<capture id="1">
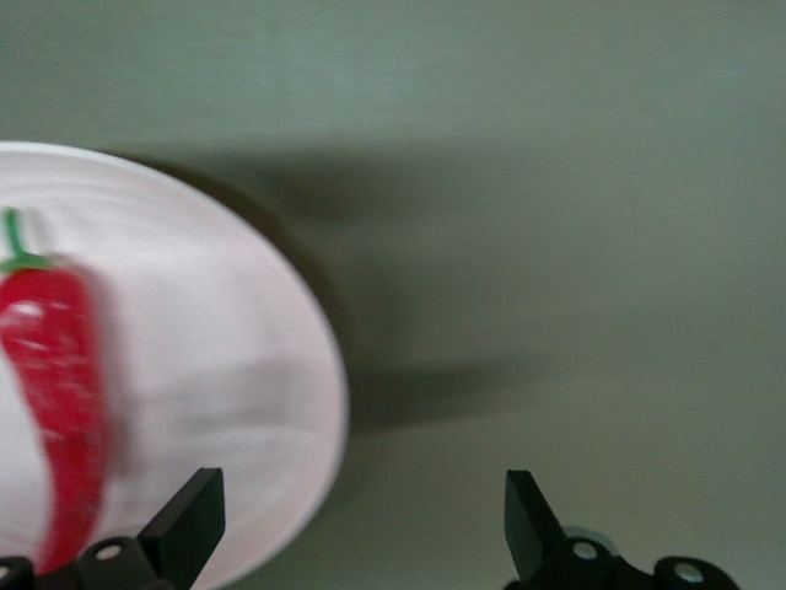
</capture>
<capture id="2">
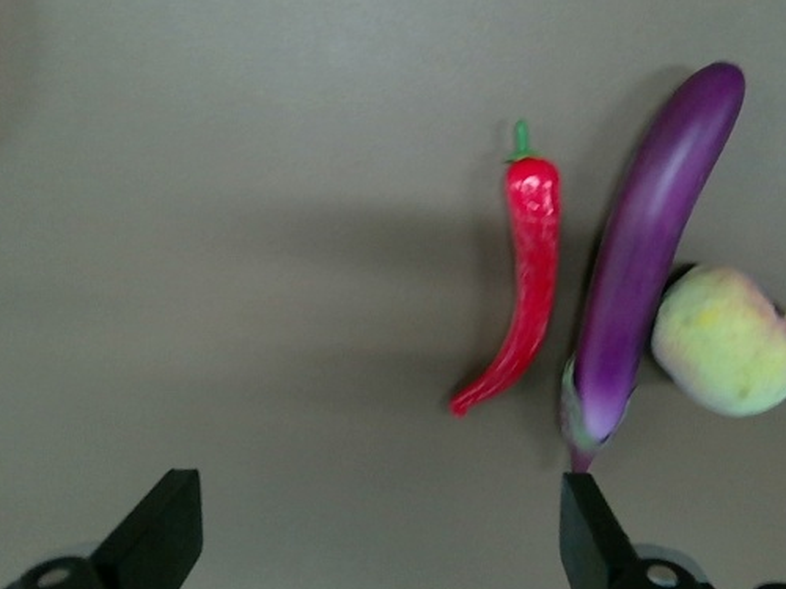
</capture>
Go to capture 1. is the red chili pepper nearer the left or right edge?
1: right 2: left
2
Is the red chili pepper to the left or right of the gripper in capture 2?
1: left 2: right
2
